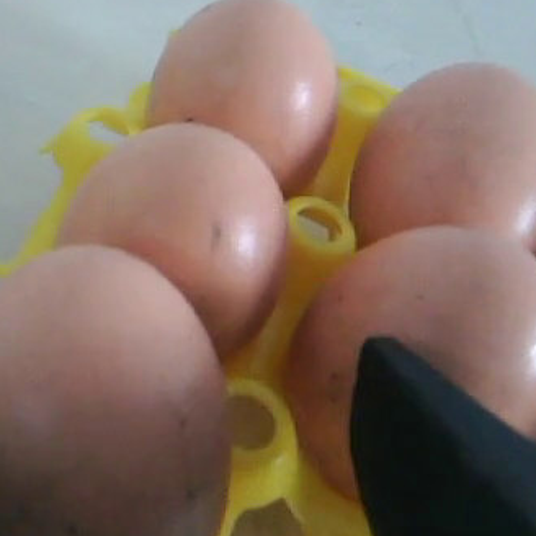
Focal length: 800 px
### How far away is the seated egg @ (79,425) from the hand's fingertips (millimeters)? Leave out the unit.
30

